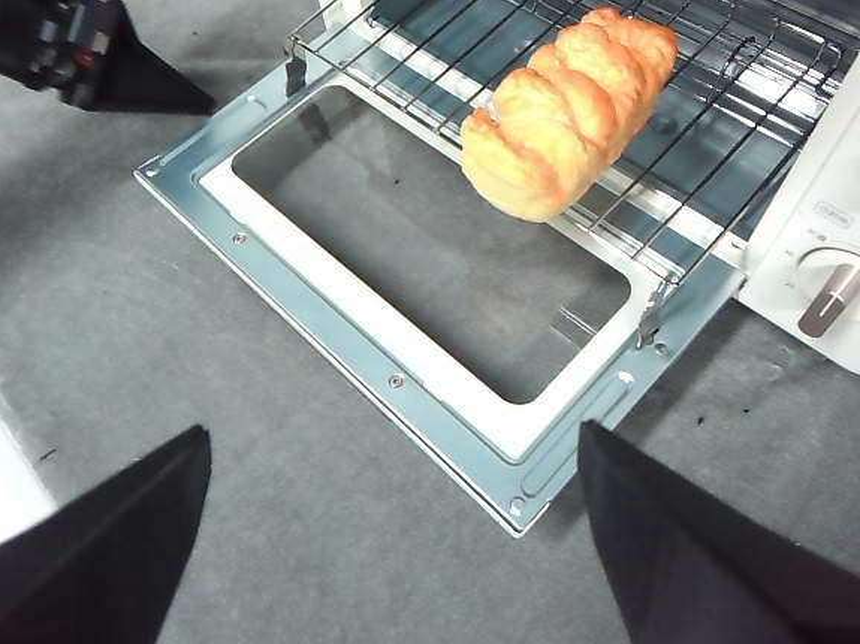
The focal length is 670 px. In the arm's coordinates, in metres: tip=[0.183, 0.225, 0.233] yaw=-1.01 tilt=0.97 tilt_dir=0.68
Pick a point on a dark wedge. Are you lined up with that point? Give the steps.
Dark wedge: at (144, 69)
Where the gripper would land, going straight down: (471, 617)
Error right in the picture ≈ -0.177 m
Error up in the picture ≈ 0.294 m
Picture right, in the arm's axes = (cos(yaw), sin(yaw)) = (cos(-1.01), sin(-1.01)) = (0.532, -0.847)
Picture up, in the arm's axes = (-sin(yaw), cos(yaw)) = (0.847, 0.532)
Move = error right · picture right + error up · picture up = -0.177 · (0.532, -0.847) + 0.294 · (0.847, 0.532) = (0.155, 0.306) m
Goal = tip + move = (0.183, 0.225) + (0.155, 0.306) = (0.338, 0.531) m
Length of the move = √(0.155² + 0.306²) = 0.343 m
Lined up (within 0.02 m)? 0.343 ≥ 0.02, so no
